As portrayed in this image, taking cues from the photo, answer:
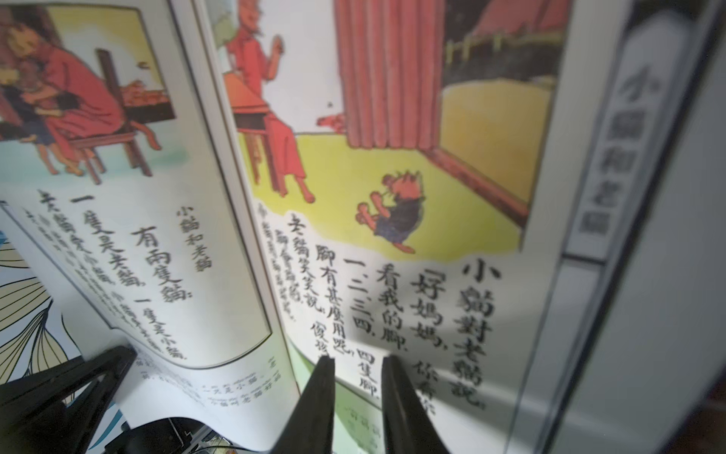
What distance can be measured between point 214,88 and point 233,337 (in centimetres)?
10.6

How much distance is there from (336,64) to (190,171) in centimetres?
6.6

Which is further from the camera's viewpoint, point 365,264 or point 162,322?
point 162,322

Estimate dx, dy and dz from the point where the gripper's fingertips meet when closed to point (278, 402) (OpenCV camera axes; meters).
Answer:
(-0.049, 0.051, 0.060)

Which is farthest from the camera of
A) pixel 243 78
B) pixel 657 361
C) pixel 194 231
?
pixel 194 231

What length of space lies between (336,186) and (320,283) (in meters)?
0.040

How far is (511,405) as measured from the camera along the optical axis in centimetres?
7.2

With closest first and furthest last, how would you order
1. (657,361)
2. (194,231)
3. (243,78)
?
(657,361), (243,78), (194,231)

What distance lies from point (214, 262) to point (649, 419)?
13.9 centimetres

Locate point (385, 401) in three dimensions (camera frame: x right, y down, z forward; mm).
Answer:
(9, 56, 85)

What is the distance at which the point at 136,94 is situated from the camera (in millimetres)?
77

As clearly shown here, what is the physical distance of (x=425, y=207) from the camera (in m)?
0.063

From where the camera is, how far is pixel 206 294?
0.374 ft

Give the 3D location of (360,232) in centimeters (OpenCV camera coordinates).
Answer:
(0.1, 0.3, 7.7)

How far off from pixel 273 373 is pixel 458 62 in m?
0.161

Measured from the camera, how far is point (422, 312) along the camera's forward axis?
7.7 centimetres

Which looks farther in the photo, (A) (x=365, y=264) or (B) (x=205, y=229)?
(B) (x=205, y=229)

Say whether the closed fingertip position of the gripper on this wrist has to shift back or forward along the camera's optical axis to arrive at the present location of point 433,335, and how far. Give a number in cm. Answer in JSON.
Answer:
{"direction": "back", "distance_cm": 1.8}

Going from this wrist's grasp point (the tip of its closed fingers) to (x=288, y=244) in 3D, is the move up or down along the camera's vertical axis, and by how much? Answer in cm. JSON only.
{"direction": "up", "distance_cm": 4.3}

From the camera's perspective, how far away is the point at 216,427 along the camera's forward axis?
0.166m

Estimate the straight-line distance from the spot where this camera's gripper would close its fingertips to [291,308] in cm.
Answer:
4.2

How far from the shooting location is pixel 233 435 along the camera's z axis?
0.531 feet

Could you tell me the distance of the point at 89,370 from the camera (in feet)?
0.523

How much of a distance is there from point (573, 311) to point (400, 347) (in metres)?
0.050

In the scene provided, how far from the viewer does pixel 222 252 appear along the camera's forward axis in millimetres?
110

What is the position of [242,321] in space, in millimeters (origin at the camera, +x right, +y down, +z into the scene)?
(-57, 46, 127)

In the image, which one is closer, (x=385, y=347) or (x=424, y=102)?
(x=424, y=102)
